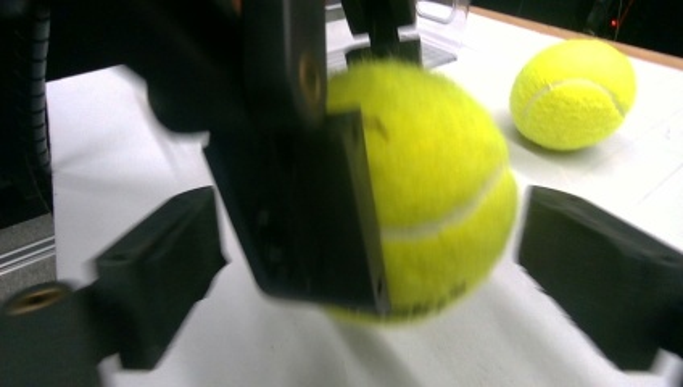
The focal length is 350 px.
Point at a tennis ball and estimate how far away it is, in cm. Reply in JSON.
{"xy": [572, 94], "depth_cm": 19.3}
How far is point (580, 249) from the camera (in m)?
0.089
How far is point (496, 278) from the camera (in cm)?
15.9
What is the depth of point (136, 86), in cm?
31.3
